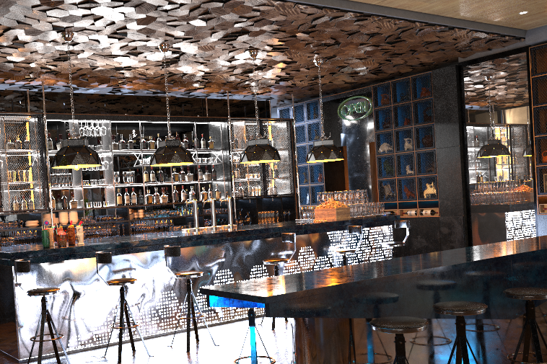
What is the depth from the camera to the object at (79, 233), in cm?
723.7
